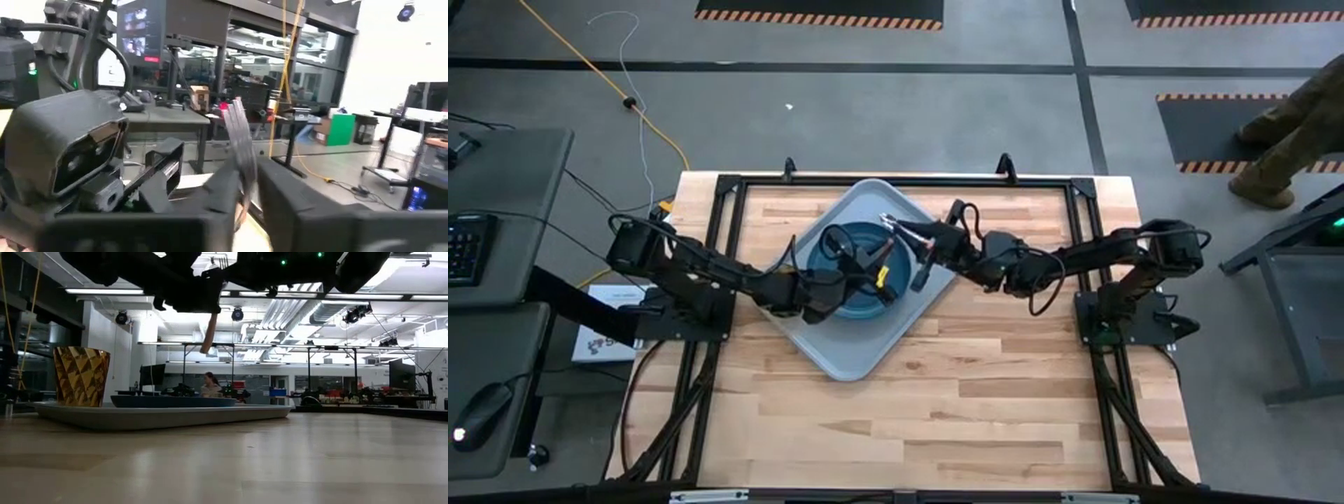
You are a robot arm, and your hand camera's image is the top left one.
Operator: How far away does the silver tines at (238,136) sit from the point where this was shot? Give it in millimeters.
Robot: about 104 millimeters
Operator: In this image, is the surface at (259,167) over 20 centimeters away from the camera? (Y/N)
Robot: N
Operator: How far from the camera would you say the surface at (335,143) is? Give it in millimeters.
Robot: about 4728 millimeters
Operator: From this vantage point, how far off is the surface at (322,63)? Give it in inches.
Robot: about 189.3 inches
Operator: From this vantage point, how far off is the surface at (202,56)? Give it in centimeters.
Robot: about 343.7 centimeters
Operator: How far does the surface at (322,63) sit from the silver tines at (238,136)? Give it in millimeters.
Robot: about 5277 millimeters
